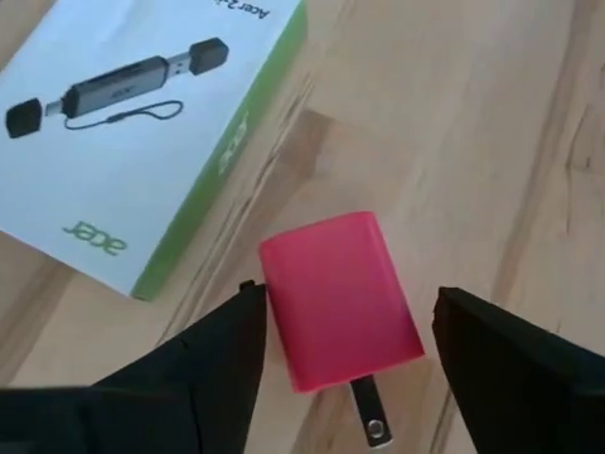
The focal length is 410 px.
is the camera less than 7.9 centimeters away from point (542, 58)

no

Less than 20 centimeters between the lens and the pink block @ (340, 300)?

yes

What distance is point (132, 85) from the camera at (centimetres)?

about 13.5 centimeters

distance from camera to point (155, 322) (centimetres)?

about 12.7 centimeters

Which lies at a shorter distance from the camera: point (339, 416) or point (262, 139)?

point (339, 416)

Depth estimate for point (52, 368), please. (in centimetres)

about 12.6 centimeters

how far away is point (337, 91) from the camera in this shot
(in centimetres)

about 14.6 centimeters

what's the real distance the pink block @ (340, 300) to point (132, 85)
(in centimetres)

about 9.8 centimeters

